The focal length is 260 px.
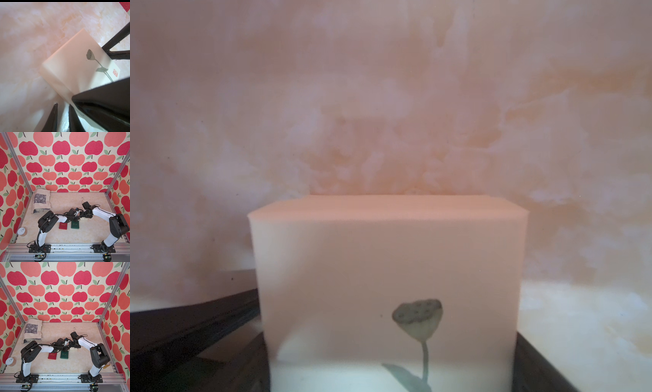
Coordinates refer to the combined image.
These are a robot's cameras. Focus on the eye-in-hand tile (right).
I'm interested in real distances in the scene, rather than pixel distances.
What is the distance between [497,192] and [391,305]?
0.225 ft

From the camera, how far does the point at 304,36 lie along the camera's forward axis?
0.112m

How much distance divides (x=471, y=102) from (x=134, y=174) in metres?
0.173

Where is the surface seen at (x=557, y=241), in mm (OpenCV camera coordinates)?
(75, 19, 117)

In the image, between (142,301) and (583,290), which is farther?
(142,301)

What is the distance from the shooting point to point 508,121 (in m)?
0.110

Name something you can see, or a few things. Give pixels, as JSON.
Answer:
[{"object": "white box", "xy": [386, 282]}]

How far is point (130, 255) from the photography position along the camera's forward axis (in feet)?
0.464

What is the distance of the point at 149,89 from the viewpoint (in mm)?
124

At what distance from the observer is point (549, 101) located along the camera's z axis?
4.22 inches

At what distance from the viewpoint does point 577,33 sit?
0.335ft

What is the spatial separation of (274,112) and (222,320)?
0.088m

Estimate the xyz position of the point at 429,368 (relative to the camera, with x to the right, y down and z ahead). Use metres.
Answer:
(0.012, 0.051, 0.080)

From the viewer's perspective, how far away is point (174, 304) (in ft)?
0.474

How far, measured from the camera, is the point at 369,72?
0.112 m

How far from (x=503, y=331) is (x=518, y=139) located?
72 millimetres
